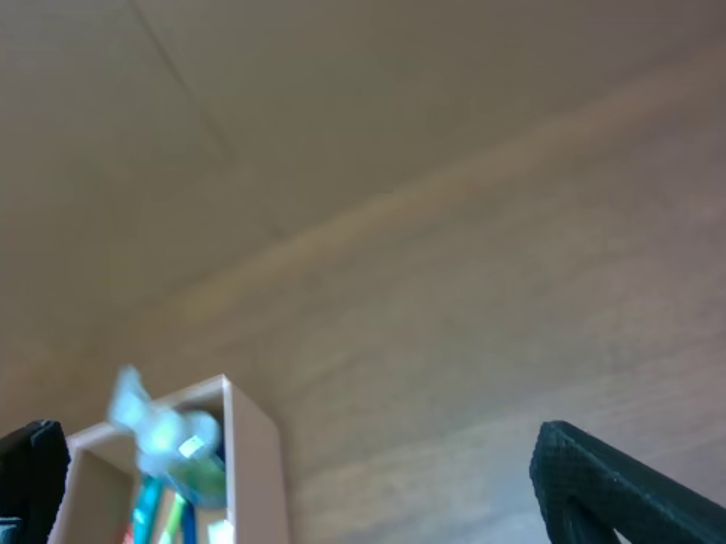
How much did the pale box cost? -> The photo doesn't show what the box cost, so I can't tell.
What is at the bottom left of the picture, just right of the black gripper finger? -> A pale box with dividers
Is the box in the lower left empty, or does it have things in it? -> It has things in it
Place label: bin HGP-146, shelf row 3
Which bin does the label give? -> The label gives bin HGP-146.
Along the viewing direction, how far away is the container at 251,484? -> 15.9 inches
